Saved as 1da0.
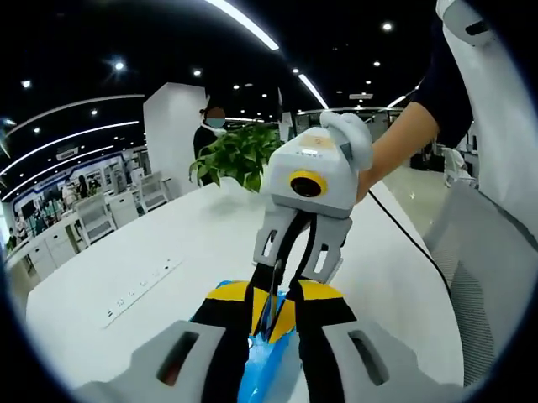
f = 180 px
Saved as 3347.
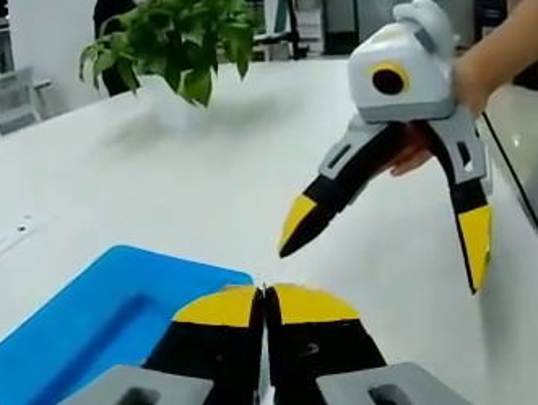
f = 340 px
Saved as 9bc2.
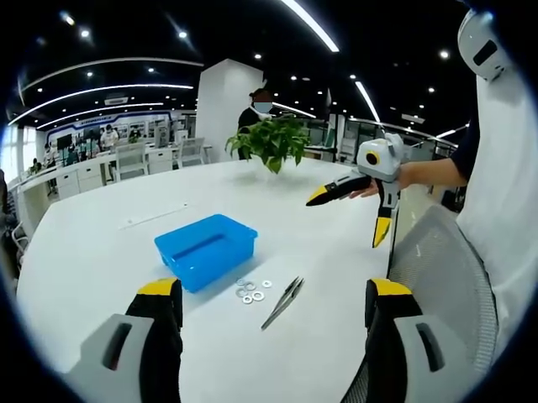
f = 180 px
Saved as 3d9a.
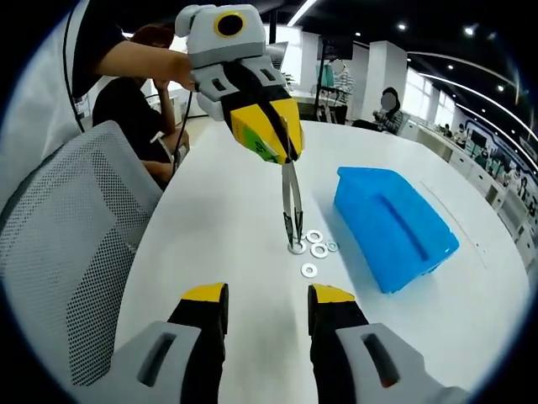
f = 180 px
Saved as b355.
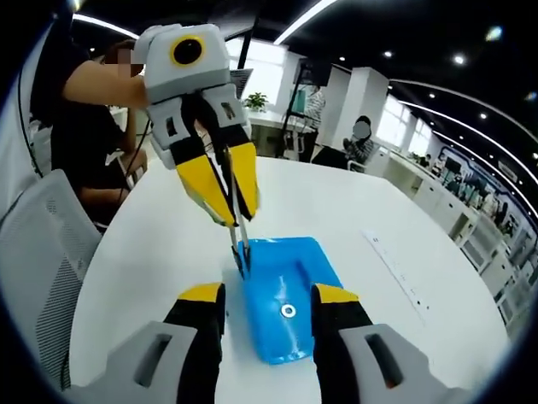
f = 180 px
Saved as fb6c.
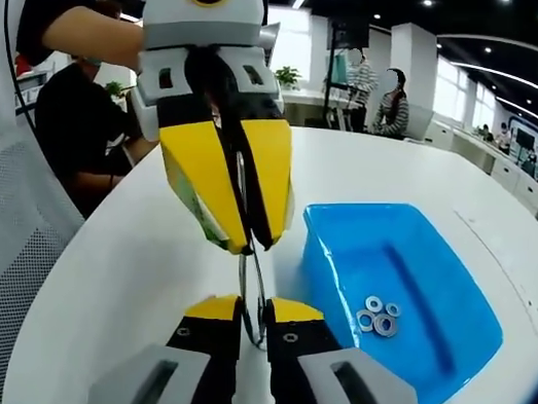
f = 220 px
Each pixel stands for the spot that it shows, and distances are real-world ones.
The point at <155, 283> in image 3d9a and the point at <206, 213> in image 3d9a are 11cm apart.
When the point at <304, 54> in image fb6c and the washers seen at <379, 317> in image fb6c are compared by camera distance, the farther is the point at <304, 54> in image fb6c.
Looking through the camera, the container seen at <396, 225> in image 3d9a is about 21cm away.
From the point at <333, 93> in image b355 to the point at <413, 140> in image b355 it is 349cm.
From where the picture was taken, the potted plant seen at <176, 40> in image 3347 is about 58cm away.
